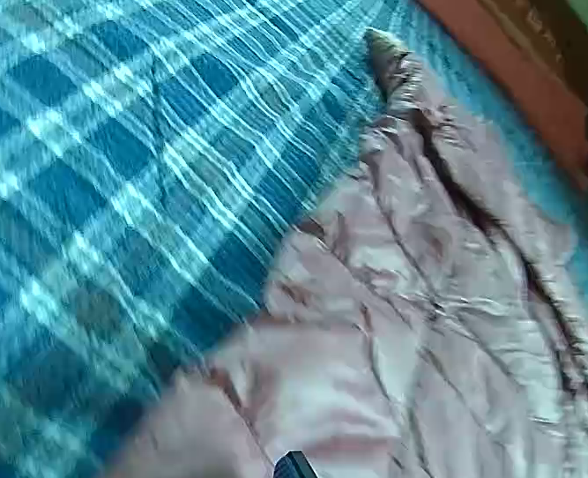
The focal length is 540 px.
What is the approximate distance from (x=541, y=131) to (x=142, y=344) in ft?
5.21

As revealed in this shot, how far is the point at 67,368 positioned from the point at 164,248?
0.06 meters

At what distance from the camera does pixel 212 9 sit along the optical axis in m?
0.33

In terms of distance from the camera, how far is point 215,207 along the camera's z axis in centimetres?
21.5

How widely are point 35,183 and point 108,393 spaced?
2.82 inches

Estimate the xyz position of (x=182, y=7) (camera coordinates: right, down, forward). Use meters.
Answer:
(-0.058, -0.141, 0.306)

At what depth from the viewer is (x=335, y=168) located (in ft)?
1.03

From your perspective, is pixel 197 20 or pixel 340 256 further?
pixel 197 20

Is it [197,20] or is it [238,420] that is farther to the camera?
[197,20]

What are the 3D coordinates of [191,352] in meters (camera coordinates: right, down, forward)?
(-0.032, 0.036, 0.168)

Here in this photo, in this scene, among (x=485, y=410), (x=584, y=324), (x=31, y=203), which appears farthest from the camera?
(x=584, y=324)

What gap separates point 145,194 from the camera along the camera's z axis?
0.19m

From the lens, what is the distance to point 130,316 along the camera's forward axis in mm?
158

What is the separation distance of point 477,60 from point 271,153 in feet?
4.39

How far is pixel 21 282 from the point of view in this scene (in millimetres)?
136

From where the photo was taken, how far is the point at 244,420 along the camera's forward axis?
0.14 metres

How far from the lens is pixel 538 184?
3.054 feet

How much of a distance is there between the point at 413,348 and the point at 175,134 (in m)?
0.14

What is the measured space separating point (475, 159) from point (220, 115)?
0.26 meters

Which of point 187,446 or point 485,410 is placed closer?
point 187,446

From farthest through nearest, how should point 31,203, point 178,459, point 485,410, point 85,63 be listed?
point 485,410 > point 85,63 > point 31,203 > point 178,459

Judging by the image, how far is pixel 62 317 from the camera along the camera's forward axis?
14.0 centimetres

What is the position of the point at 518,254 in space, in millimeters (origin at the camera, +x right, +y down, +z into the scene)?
(180, 5, 409)
